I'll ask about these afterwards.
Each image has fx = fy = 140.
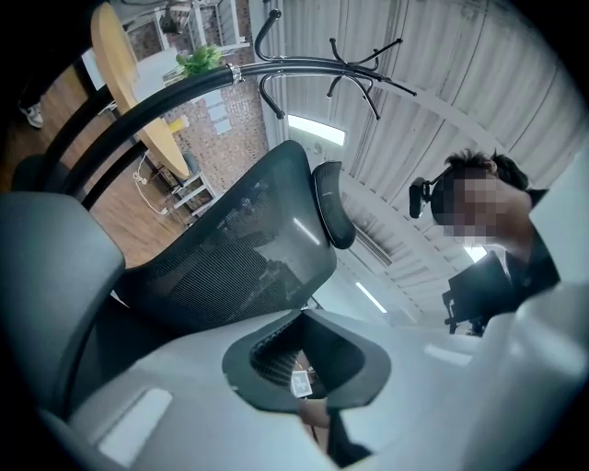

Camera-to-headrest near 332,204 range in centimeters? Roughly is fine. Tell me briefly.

Estimated at 47 cm.

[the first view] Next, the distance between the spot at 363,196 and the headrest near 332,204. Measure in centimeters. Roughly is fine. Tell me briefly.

Estimated: 211 cm.

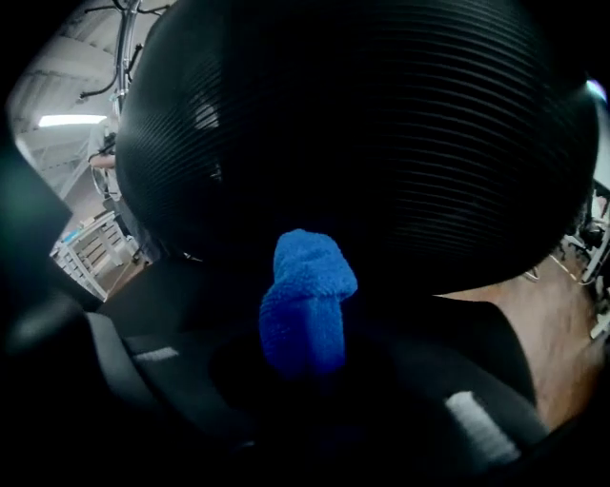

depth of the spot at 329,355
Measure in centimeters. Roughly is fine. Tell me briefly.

Looks like 6 cm.

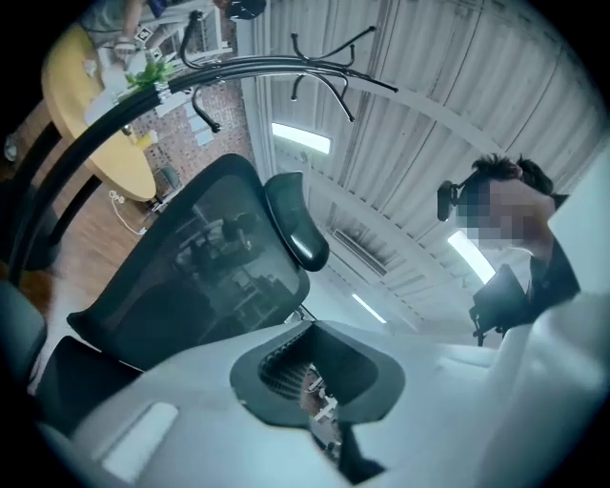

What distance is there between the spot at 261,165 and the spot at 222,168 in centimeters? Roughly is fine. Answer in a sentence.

It's about 316 cm.

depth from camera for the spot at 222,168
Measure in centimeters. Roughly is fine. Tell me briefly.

Estimated at 24 cm.

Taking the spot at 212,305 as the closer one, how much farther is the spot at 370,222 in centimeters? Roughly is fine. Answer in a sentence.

It's 192 cm deeper.

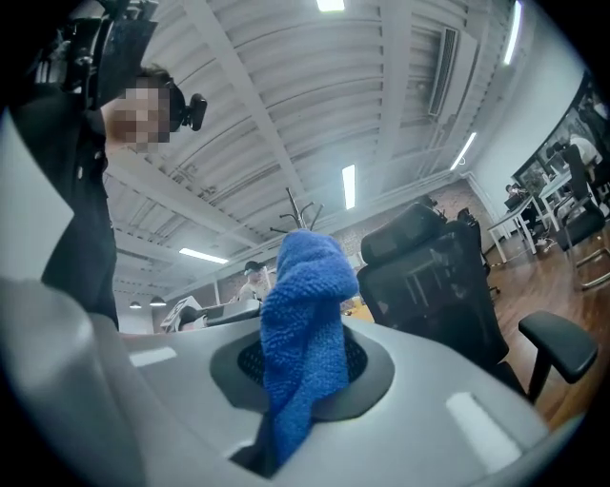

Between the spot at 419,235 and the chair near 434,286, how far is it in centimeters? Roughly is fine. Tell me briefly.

Roughly 20 cm.

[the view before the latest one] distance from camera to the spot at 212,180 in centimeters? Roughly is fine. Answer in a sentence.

I'd say 23 cm.

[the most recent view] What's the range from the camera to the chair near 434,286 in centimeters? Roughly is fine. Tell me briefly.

Roughly 40 cm from the viewpoint.

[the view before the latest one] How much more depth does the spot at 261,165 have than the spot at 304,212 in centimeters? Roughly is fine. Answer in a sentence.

Depth difference is 237 cm.

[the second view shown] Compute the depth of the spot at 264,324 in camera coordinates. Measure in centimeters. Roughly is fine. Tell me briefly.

Somewhere near 7 cm.

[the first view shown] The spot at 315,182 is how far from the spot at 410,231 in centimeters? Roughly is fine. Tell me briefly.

Somewhere around 228 cm.

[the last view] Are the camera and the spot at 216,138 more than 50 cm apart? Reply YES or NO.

YES

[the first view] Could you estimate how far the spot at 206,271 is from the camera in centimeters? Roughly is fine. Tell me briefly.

Looks like 22 cm.

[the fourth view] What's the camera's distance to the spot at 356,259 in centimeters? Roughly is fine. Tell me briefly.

Maybe 310 cm.

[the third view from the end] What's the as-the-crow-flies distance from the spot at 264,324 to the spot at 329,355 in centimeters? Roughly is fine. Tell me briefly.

Around 4 cm.

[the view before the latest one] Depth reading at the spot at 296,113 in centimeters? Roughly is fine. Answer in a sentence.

The depth is 177 cm.

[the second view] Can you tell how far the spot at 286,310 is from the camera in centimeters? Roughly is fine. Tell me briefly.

6 cm from the camera.

